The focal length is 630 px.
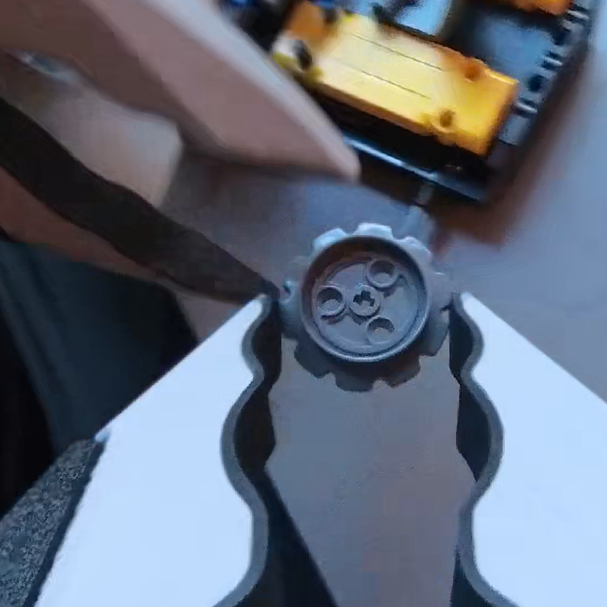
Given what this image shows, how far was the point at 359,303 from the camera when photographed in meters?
0.15

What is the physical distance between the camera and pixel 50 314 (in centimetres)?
35.7

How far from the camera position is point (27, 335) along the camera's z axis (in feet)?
1.14

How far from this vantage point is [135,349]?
1.124ft

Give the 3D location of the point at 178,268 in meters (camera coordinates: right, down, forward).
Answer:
(-0.029, -0.007, 0.159)

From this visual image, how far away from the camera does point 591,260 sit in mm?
192

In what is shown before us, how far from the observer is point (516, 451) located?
0.284 ft

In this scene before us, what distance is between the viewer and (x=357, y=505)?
0.19 m

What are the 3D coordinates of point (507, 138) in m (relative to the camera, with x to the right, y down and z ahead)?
(0.061, -0.047, 0.184)

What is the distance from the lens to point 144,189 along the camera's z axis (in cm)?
17.5

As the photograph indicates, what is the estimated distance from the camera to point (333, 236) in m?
0.15

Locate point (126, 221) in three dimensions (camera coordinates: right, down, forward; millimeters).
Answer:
(-42, -18, 161)
